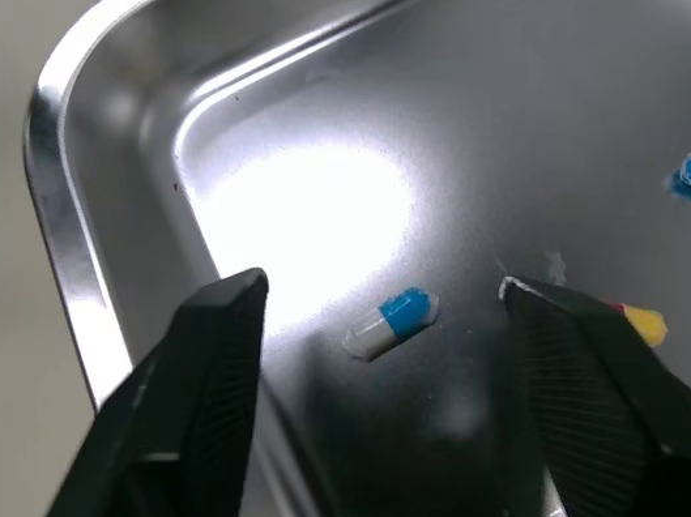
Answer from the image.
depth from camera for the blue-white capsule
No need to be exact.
In this image, the depth of the blue-white capsule is roughly 12 cm.

